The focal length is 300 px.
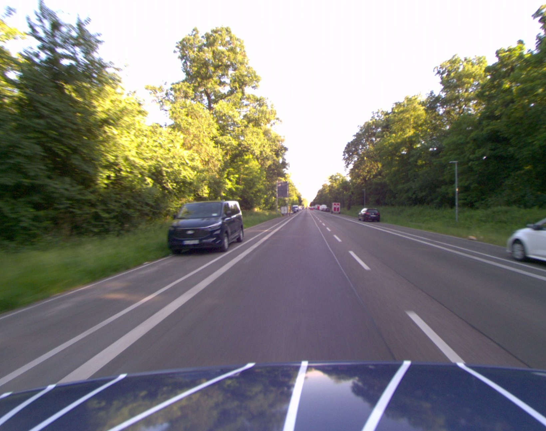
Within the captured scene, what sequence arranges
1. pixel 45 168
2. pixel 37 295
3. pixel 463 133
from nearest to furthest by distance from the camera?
pixel 37 295 < pixel 45 168 < pixel 463 133

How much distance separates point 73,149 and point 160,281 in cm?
795

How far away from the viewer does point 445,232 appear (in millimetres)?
17056

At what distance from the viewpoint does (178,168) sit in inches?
860

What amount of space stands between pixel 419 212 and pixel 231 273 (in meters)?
29.9

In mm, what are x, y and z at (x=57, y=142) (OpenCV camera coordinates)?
(-7757, -2690, 11989)

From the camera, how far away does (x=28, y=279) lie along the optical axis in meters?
7.19

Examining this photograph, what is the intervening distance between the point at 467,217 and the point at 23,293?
25676 millimetres

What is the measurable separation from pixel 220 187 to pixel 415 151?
24127 mm

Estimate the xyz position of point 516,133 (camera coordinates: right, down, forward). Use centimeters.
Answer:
(1833, -617, 2062)

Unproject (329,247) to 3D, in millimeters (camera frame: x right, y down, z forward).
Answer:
(2336, 1262, 12020)

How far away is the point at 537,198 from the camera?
19210 mm

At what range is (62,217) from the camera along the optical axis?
14.7 m

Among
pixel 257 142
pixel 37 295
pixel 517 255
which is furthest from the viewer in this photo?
pixel 257 142

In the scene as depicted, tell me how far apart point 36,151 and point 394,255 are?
12.5 meters

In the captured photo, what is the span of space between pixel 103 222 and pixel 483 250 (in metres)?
17.2

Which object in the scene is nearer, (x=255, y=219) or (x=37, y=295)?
(x=37, y=295)

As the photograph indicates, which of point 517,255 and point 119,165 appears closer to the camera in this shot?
point 517,255

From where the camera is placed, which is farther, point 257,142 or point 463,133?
point 257,142

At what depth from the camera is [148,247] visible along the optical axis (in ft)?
39.9

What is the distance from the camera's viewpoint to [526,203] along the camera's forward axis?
67.9ft

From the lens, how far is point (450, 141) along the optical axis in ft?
89.6

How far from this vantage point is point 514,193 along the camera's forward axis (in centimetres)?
2178
